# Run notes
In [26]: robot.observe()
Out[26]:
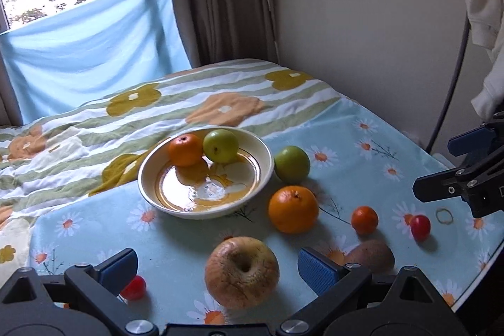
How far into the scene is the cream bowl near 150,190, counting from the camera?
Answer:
38.1 cm.
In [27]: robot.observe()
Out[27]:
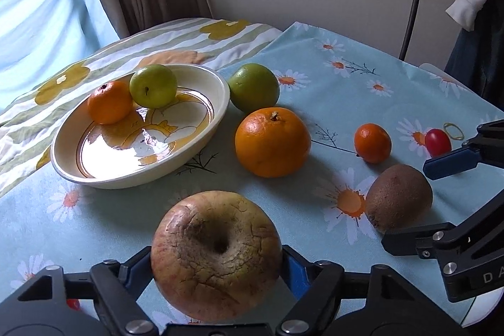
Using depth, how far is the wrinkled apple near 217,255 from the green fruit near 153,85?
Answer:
21.7 cm.
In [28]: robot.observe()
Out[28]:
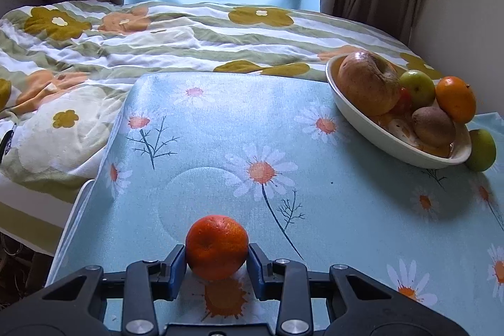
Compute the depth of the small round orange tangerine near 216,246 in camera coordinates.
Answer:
13.5 cm.
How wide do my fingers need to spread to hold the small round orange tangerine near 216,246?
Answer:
3.4 cm.
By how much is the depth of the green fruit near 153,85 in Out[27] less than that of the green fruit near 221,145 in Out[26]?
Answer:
12.7 cm.
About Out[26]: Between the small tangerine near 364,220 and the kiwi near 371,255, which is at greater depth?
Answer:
The small tangerine.
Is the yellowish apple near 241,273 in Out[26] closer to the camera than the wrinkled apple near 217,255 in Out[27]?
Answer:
No.
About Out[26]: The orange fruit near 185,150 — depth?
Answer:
40.2 cm.
